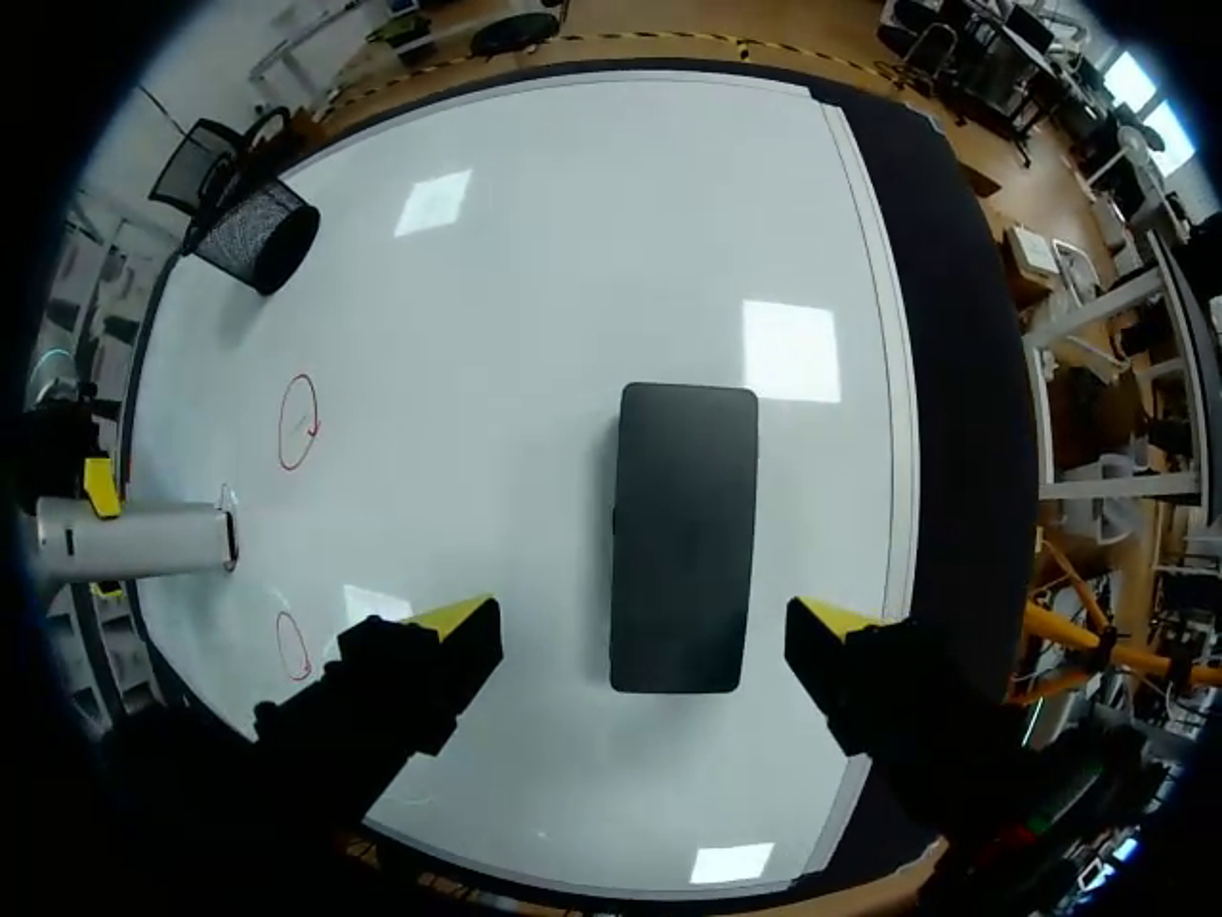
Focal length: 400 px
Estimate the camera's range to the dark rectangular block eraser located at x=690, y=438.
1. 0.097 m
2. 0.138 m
2. 0.138 m
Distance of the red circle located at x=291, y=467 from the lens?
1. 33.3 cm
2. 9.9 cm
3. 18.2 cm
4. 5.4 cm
3. 18.2 cm
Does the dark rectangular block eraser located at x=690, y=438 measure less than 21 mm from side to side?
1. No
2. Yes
1. No
